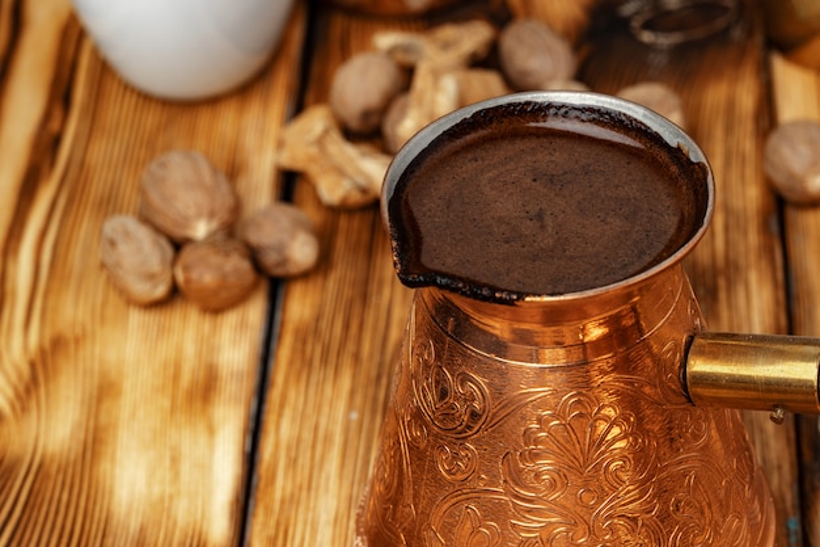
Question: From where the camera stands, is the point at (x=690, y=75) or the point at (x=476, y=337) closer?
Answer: point at (x=476, y=337)

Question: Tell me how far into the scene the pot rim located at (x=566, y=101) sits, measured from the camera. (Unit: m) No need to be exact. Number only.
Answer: 0.39

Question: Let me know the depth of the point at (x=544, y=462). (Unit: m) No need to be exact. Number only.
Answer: 0.37

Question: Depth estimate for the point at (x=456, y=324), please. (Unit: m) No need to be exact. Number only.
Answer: 0.37

